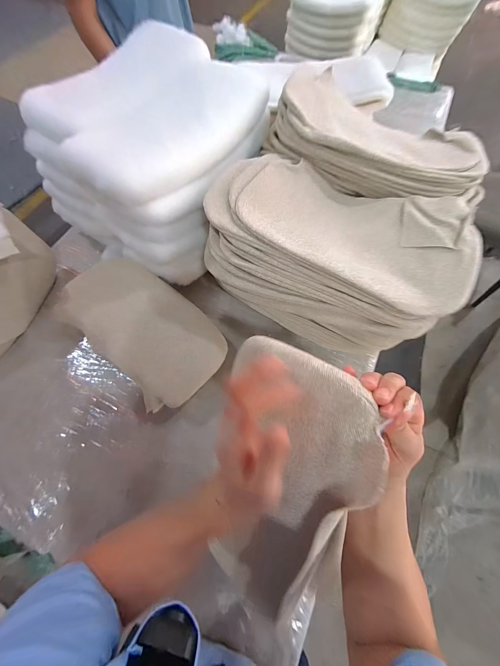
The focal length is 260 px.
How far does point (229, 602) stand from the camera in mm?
475

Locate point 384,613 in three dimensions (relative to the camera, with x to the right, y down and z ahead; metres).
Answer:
(0.155, 0.325, 0.305)

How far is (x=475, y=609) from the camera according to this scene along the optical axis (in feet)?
3.283

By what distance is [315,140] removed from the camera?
559 millimetres

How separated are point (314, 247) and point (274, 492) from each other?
16.06 inches

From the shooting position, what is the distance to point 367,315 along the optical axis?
48.7cm

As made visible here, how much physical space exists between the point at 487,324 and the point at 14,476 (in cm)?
209.3

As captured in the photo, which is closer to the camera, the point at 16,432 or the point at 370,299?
the point at 370,299

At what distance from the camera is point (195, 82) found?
24.14 inches

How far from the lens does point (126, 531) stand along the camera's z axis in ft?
1.129

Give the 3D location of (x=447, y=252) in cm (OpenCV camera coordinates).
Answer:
(35.4, -14.4, 47.3)

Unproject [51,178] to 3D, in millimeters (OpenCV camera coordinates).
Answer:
(-484, -377, 644)

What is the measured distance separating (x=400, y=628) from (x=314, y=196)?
69.1 cm

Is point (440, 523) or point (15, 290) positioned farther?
point (440, 523)

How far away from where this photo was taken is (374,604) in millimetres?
312

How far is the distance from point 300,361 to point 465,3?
8.581 ft

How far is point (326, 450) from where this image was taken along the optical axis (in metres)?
0.295

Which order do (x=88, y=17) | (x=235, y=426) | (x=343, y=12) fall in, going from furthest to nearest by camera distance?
(x=343, y=12) > (x=88, y=17) > (x=235, y=426)

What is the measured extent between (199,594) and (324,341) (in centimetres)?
54.7

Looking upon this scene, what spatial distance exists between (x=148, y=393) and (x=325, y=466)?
0.414m

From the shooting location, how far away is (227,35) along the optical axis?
4.189ft

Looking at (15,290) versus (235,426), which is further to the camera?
(15,290)

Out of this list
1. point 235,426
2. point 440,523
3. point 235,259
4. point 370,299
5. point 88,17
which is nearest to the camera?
point 235,426
